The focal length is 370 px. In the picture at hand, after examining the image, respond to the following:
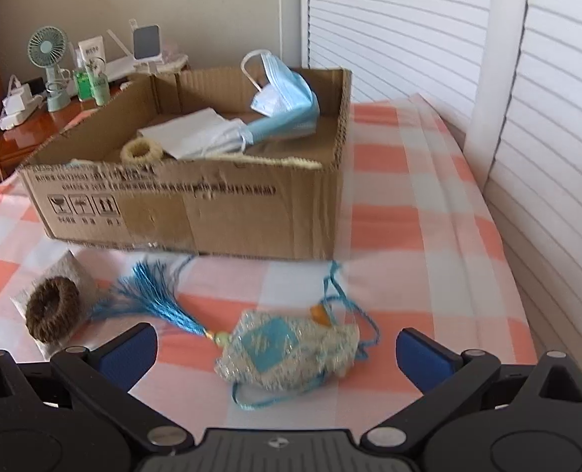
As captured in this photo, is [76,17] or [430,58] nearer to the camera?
[430,58]

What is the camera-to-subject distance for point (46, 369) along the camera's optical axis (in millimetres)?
72

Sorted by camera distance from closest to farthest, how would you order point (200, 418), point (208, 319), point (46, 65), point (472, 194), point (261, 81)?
point (200, 418) < point (208, 319) < point (472, 194) < point (261, 81) < point (46, 65)

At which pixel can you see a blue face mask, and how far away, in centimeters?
[286, 100], 36.3 centimeters

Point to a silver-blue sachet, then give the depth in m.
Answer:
(286, 350), 0.189 m

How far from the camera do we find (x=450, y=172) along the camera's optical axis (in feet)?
1.145

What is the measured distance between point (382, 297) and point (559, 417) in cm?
18.4

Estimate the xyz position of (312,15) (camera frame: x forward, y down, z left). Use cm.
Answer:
(87.5, -59.4, -6.2)

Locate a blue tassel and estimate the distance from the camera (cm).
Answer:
(156, 295), 23.8 cm

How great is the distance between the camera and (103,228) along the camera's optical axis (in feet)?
0.866

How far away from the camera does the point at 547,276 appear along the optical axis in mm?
310

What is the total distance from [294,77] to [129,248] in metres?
0.237

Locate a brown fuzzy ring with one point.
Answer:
[54,307]

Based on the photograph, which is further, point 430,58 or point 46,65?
point 46,65

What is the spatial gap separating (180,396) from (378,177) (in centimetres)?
25.5

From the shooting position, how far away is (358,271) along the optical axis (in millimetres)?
252

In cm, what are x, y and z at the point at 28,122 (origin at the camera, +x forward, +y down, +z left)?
(69.2, -27.5, 61.8)

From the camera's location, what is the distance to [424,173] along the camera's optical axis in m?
0.346

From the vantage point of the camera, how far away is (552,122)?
26.7 centimetres

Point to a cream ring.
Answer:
(141,150)

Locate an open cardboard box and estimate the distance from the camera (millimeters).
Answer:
(241,210), 233 millimeters

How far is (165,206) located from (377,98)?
0.552m

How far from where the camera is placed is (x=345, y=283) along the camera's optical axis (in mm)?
244
